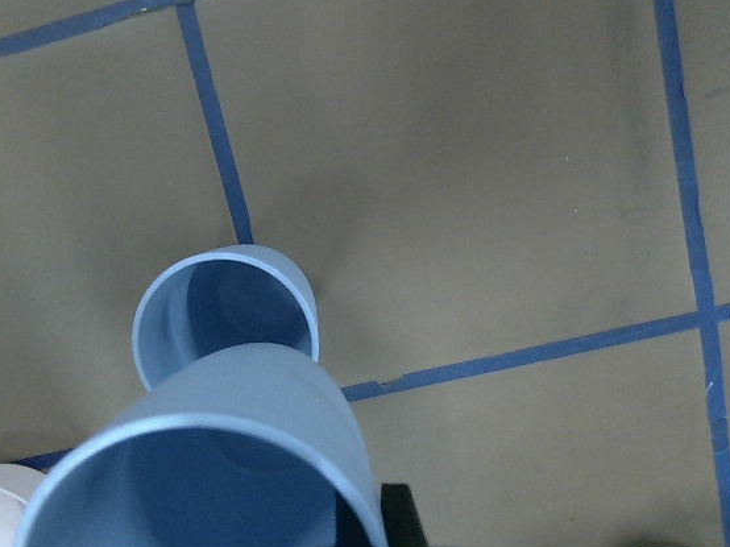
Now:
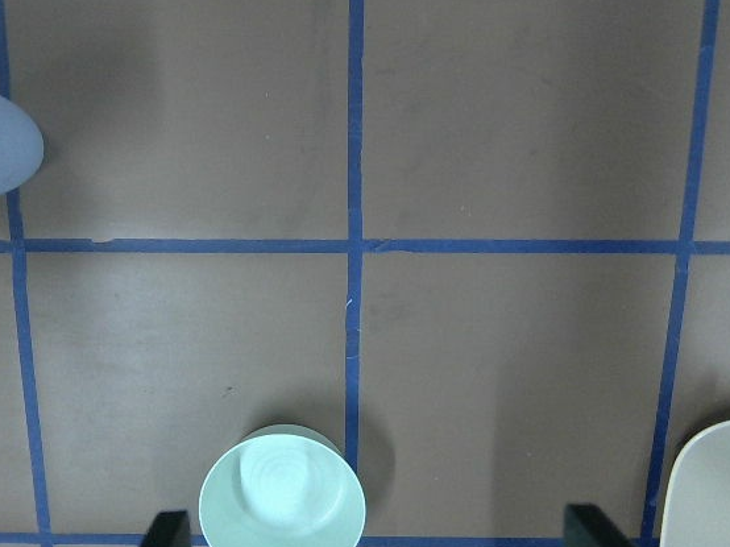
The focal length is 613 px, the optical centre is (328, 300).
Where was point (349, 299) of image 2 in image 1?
[709, 383]
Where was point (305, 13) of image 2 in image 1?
[600, 48]
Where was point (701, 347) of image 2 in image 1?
out of view
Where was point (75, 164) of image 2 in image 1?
[341, 298]
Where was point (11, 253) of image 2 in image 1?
hidden
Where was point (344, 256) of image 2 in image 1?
[694, 332]
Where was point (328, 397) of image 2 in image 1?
[697, 504]
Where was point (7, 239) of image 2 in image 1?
hidden
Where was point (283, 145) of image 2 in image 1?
[597, 216]
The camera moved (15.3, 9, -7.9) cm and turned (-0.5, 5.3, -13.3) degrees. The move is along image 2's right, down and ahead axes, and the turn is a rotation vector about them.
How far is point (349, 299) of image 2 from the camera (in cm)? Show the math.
Same point in image 1: (709, 383)
Lens distortion: small
Corrected for the turn = (709, 383) rotated by (0.5, -5.3, 13.3) degrees = (608, 448)
Shift in x = 608 - 349 = 259 px
Pixels from centre = 608 - 328 = 280 px
Depth = (focal length * move right - pixels from centre * move ahead) / shift = (613 * 15.3 - 280 * (-7.9)) / 259 = (9378.9 - (-2212)) / 259 = 11590.9 / 259 = 44.8 cm
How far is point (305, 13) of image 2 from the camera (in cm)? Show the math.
Same point in image 1: (600, 48)
Lens distortion: small
Corrected for the turn = (600, 48) rotated by (0.5, -5.3, 13.3) degrees = (584, 112)
Shift in x = 584 - 305 = 279 px
Pixels from centre = 584 - 328 = 256 px
Depth = (focal length * move right - pixels from centre * move ahead) / shift = (613 * 15.3 - 256 * (-7.9)) / 279 = (9378.9 - (-2022.4)) / 279 = 11401.3 / 279 = 40.9 cm
